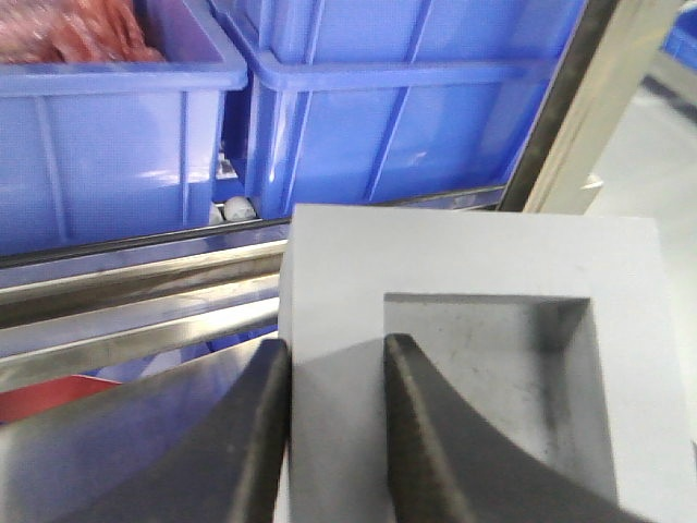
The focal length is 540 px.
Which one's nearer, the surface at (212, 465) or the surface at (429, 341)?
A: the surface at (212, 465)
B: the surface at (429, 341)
A
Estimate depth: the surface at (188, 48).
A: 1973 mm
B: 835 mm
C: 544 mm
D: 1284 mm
C
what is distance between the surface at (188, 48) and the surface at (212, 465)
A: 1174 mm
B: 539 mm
B
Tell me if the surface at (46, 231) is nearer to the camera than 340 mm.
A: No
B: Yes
A
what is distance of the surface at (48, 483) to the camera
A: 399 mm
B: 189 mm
A
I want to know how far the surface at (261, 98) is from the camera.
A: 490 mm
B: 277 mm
A
